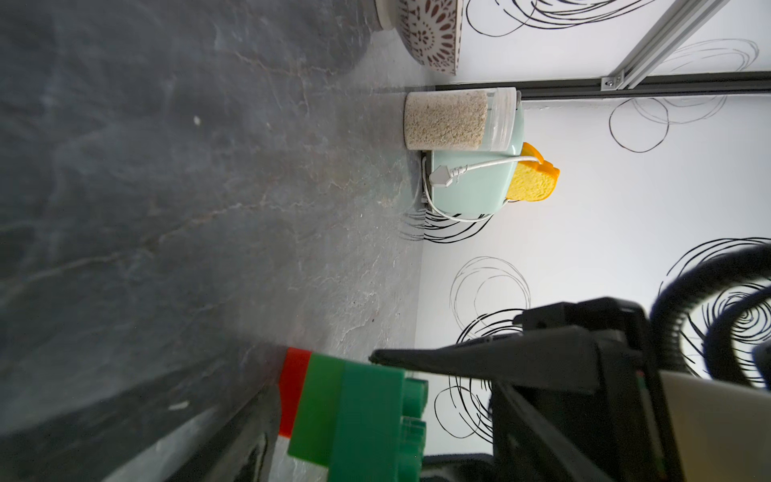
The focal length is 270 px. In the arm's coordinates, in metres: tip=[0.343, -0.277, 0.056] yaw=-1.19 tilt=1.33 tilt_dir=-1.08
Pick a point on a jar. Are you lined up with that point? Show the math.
Jar: pixel (451, 119)
Going straight down, the gripper lands at: (331, 385)
Error right in the picture ≈ 0.275 m
Error up in the picture ≈ 0.097 m
Picture right, in the arm's axes = (cos(yaw), sin(yaw)) = (cos(-1.19), sin(-1.19)) = (0.372, -0.928)
Picture up, in the arm's axes = (-sin(yaw), cos(yaw)) = (0.928, 0.372)
Move = error right × picture right + error up × picture up = 0.275 × (0.372, -0.928) + 0.097 × (0.928, 0.372) = (0.192, -0.219) m
Target = tip + move = (0.343, -0.277) + (0.192, -0.219) = (0.535, -0.496) m
Length of the move = √(0.192² + (-0.219)²) = 0.291 m
Lined up (within 0.02 m)? 0.291 ≥ 0.02, so no
